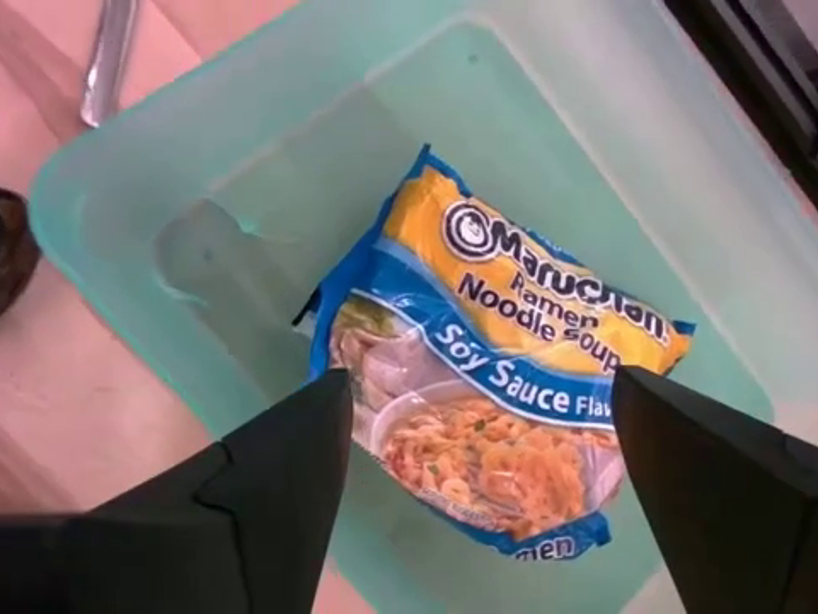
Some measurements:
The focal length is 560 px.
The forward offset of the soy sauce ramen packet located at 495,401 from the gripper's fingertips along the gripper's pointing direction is 62 millimeters.
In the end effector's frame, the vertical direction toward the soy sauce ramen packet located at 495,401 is down.
